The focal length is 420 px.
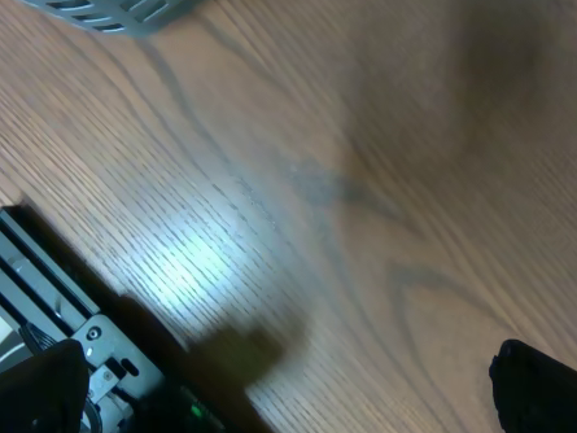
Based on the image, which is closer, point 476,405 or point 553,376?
point 553,376

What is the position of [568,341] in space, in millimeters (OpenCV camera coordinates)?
(212, 95, 316)

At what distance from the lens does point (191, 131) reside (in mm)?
318

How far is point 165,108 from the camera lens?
0.318m

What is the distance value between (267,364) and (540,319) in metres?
0.210

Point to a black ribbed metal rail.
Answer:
(38, 281)

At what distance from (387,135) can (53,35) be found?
264 mm

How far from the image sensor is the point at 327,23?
0.308 m

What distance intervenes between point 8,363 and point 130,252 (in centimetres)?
13.6

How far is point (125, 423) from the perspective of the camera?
28.5 cm

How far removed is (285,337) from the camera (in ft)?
1.067

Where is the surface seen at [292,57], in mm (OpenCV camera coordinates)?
(3, -117, 311)

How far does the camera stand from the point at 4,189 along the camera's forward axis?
12.89 inches

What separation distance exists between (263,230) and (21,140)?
0.661 feet

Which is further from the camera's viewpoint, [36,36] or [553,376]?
[36,36]

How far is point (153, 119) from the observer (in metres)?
0.319

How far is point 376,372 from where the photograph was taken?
0.324 meters
